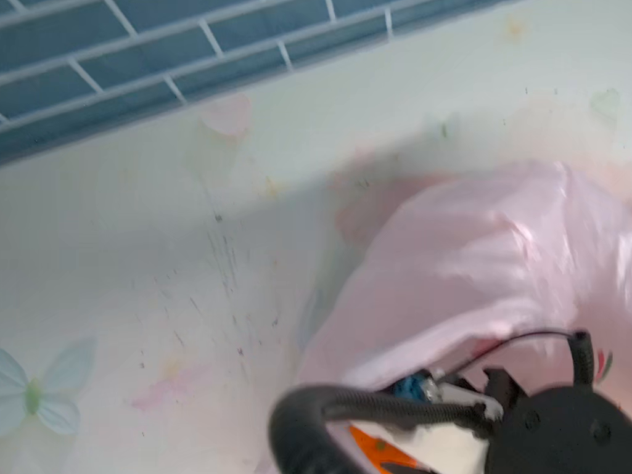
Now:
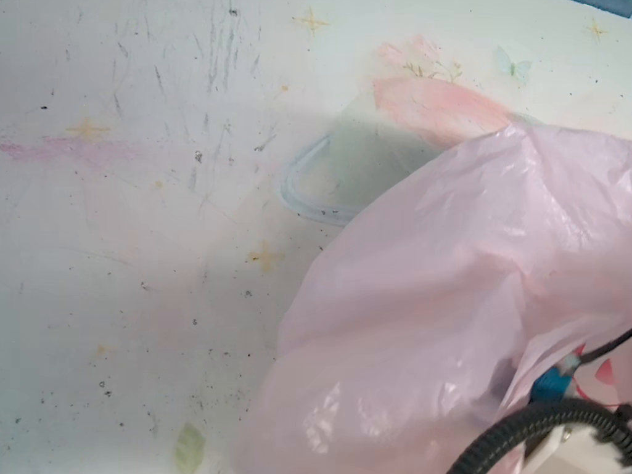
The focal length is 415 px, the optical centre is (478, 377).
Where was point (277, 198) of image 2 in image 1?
[300, 357]
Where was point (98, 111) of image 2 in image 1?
[172, 350]
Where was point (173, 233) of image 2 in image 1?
[246, 416]
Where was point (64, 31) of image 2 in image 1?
[130, 301]
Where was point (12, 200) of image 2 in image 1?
[153, 437]
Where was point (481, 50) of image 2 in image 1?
[412, 127]
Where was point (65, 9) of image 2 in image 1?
[123, 284]
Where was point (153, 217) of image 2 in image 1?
[231, 411]
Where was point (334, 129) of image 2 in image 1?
[320, 278]
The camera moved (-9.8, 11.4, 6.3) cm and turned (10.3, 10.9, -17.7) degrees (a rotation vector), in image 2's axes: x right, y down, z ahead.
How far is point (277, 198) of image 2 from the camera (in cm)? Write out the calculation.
Same point in image 1: (300, 357)
Lens distortion: small, but non-square pixels can throw off triangulation
Estimated depth ≈ 31.8 cm
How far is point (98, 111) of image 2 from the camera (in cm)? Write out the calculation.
Same point in image 1: (172, 350)
Lens distortion: small, but non-square pixels can throw off triangulation
Estimated depth ≈ 29.1 cm
